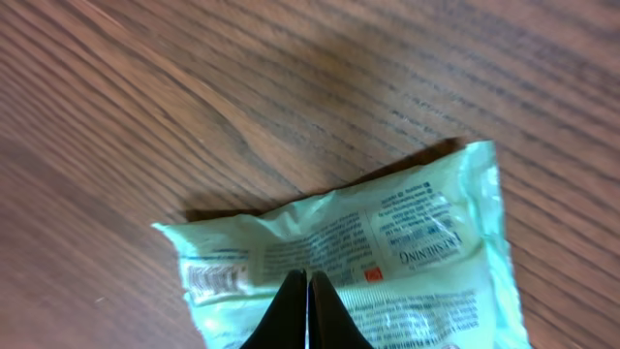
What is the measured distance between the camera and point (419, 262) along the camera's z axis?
0.111m

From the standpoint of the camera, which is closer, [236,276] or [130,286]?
[236,276]

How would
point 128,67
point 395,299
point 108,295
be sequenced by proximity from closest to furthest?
point 395,299, point 128,67, point 108,295

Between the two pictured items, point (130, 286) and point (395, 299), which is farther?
point (130, 286)

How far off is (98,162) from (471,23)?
16.5 cm

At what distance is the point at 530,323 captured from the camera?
5.19 inches

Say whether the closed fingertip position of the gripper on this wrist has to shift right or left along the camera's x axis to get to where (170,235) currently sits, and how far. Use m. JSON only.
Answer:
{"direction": "left", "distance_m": 0.057}

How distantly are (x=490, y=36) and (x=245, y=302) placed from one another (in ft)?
0.441

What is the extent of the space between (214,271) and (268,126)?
61mm

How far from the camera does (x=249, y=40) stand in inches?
4.89

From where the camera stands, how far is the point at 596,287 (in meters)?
0.126

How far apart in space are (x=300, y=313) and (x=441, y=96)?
95mm

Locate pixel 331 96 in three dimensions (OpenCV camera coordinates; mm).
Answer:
(10, -30, 124)

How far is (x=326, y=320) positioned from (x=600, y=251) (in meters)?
0.127

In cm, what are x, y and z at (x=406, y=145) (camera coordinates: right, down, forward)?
(3.9, -1.1, 12.5)

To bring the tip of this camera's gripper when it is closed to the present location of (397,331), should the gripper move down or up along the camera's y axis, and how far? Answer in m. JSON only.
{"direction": "down", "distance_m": 0.022}

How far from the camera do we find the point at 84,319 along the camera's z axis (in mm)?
158

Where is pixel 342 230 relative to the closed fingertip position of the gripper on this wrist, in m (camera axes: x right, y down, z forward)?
(0.014, -0.013, 0.025)

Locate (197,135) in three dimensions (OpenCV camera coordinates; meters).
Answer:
(-0.047, -0.016, 0.134)

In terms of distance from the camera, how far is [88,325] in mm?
159

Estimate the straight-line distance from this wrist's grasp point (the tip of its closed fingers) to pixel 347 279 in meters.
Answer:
0.025

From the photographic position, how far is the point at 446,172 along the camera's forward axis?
0.372ft

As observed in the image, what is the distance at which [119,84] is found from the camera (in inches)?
5.26

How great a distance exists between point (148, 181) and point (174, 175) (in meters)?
0.013

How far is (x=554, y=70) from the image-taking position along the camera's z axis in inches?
4.48

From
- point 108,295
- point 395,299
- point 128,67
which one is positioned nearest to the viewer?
point 395,299
